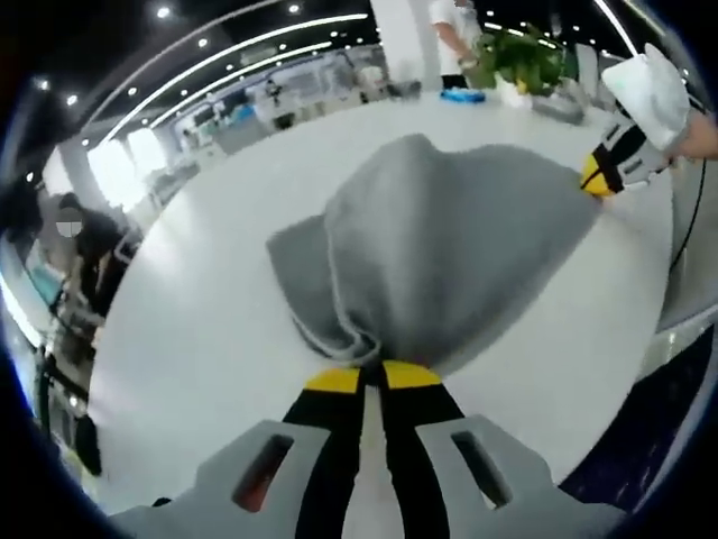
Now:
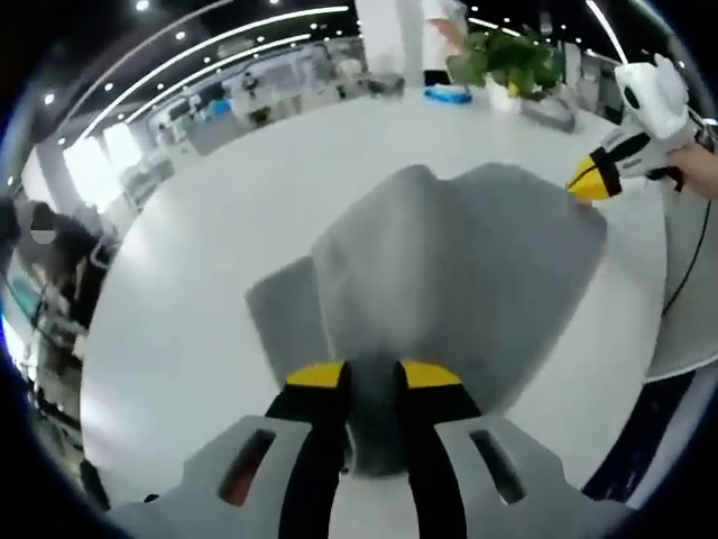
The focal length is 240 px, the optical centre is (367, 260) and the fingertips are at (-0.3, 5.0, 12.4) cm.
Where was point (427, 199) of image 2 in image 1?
[426, 164]
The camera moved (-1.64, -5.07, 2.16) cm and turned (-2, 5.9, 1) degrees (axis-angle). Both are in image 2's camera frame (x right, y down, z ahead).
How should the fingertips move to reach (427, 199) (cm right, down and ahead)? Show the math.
Same point in image 1: (426, 164)
Lens distortion: too large to triangulate
Depth by eye ≈ 17.1 cm
Right of the camera ≈ 4.5 cm
Down from the camera ≈ -4.6 cm
Offset = (right, down, depth) - fingertips = (4.5, -4.6, 17.1) - (-0.3, 5.0, 12.4) = (4.8, -9.6, 4.7) cm
If I closed now, would that point be between the fingertips? no
